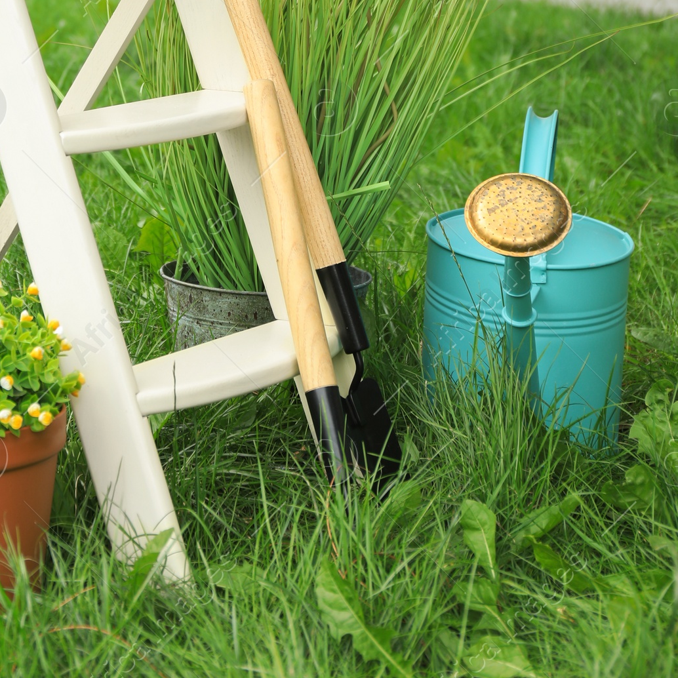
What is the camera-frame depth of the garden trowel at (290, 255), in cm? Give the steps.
Opposite edges: (254, 79), (341, 482)
Physical span parallel to the image plane ≈ 34.6 cm
Apparent span = sqrt((341 - 254)^2 + (482 - 79)^2) = 412 px
Focal length ≈ 3460 px
Depth = focal length * physical span / apparent span = 3460 * 34.6 / 412 = 290.6 cm
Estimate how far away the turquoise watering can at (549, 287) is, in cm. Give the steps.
Opposite edges: (556, 111), (532, 406)
Physical span parallel to the image plane ≈ 25.7 cm
Apparent span = sqrt((556 - 532)^2 + (406 - 111)^2) = 296 px
Depth = focal length * physical span / apparent span = 3460 * 25.7 / 296 = 300.4 cm
